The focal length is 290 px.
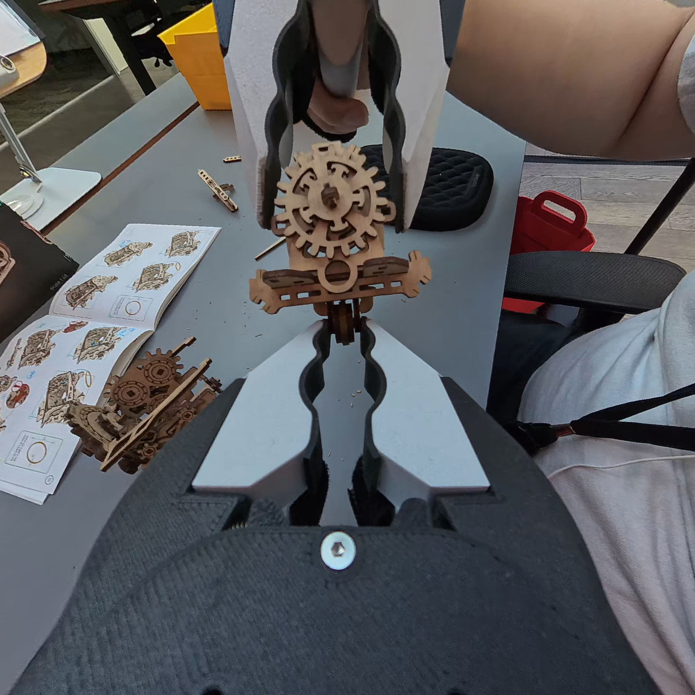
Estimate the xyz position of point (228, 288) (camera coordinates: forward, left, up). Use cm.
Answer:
(30.3, 12.3, 6.1)

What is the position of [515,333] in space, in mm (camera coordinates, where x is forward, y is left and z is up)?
(382, -220, 18)

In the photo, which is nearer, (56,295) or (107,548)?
(107,548)

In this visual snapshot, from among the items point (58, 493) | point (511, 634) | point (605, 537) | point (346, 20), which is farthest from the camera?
point (58, 493)

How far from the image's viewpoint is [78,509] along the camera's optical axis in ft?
0.687

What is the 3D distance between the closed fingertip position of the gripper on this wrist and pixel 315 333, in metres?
0.037

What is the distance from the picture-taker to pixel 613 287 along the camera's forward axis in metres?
0.375

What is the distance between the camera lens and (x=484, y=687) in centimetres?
3.7

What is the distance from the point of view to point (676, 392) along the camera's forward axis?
0.546ft

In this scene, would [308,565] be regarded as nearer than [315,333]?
Yes

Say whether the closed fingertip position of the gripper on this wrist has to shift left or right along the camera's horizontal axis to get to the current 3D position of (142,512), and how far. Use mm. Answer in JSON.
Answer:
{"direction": "left", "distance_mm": 41}

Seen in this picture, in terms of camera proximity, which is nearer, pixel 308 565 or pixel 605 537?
pixel 308 565

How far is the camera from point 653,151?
26.1 centimetres

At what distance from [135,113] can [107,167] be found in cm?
21.0

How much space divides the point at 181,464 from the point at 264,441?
0.063 ft

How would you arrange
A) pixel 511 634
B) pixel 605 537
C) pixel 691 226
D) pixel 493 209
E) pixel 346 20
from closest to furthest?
1. pixel 511 634
2. pixel 346 20
3. pixel 605 537
4. pixel 493 209
5. pixel 691 226

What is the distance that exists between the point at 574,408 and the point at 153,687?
0.271 meters

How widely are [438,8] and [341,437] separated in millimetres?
224

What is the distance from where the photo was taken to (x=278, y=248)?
0.324 meters

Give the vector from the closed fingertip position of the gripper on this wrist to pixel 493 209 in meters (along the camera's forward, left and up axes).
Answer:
(0.156, -0.155, 0.132)

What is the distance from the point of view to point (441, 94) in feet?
0.391

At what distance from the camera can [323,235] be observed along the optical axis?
111 millimetres

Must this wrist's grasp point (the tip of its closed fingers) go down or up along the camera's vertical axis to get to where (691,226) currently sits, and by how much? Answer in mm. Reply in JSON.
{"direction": "up", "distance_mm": 470}

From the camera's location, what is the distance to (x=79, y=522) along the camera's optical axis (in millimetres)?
205

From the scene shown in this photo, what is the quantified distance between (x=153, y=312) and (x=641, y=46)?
0.458 meters

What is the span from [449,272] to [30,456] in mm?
382

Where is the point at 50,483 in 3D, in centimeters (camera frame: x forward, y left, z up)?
(22.0, 22.4, -10.2)
